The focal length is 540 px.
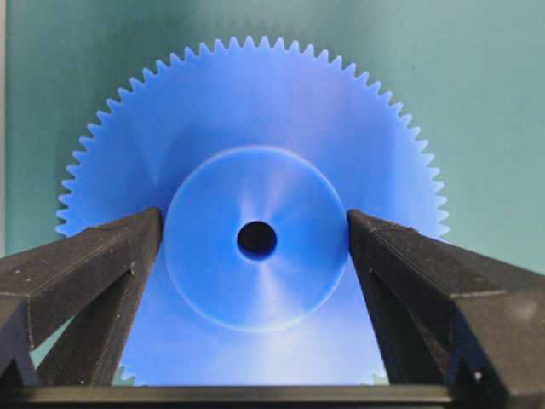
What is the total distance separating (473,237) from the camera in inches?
7.44

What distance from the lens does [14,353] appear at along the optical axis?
9.0cm

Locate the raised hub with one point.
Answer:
(280,280)

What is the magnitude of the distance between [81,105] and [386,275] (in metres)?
0.107

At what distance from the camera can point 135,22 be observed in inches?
6.58

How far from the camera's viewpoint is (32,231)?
176 mm

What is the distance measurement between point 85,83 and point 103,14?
0.072 ft

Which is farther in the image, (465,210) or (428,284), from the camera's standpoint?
(465,210)

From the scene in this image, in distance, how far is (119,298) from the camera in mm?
141

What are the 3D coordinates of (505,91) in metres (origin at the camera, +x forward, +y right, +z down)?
(0.180, 0.081, -0.036)

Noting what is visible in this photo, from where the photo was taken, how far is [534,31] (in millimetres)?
176

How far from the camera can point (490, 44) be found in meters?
0.177

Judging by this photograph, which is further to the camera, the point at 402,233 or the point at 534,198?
the point at 534,198

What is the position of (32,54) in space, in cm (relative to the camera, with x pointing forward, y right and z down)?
(16.5, -7.0, -4.5)

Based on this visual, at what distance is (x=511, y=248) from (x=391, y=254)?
0.293 feet

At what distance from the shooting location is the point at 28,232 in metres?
0.176

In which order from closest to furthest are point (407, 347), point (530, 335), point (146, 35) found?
1. point (530, 335)
2. point (407, 347)
3. point (146, 35)

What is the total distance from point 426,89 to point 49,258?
127 mm
